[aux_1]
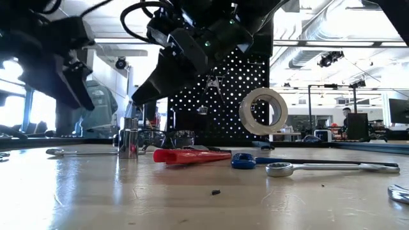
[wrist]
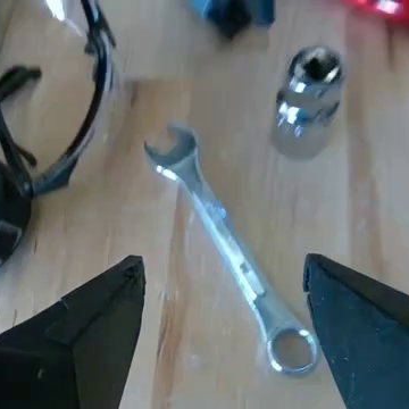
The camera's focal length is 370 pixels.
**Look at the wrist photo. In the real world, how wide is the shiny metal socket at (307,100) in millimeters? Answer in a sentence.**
The shiny metal socket at (307,100) is roughly 26 mm across.

